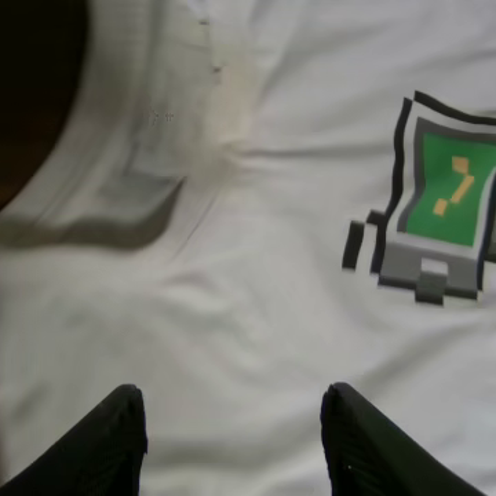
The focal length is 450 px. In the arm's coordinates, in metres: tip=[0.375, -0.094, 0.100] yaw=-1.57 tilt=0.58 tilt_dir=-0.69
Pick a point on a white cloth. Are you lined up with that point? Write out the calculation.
White cloth: at (233, 121)
Where the gripper would land: (135, 321)
Gap right in the image ≈ 0.044 m
Gap up in the image ≈ 0.090 m
Image right, in the arm's axes = (cos(yaw), sin(yaw)) = (cos(-1.57), sin(-1.57)) = (0.001, -1.000)
Image up, in the arm's axes = (-sin(yaw), cos(yaw)) = (1.000, 0.001)
Move = gap right * image right + gap up * image up = 0.044 * (0.001, -1.000) + 0.090 * (1.000, 0.001) = (0.090, -0.044) m
Goal = tip + move = (0.375, -0.094) + (0.090, -0.044) = (0.465, -0.138) m
Distance to move = sqrt(0.090^2 + (-0.044)^2) = 0.100 m
Lined up (within 0.02 m)? 0.100 >= 0.02, so no
